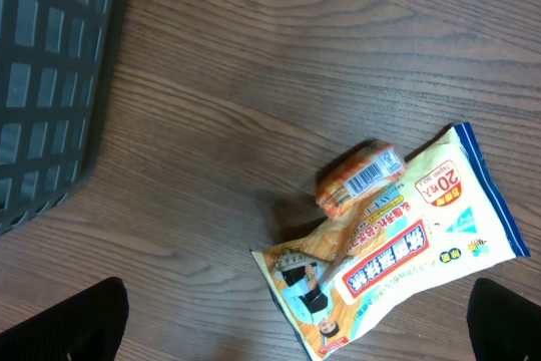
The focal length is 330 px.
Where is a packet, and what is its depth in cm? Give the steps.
Location: (425, 231)
Opposite edges: (273, 300), (496, 188)
Size in the image = √((496 - 273)² + (300 - 188)²) = 250 px
True size ≈ 22.1 cm
Depth = focal length · true size / size in the image = 330 · 22.1 / 250 = 29.2 cm
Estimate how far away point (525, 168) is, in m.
0.294
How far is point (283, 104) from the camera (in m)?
0.298
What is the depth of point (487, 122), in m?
0.289
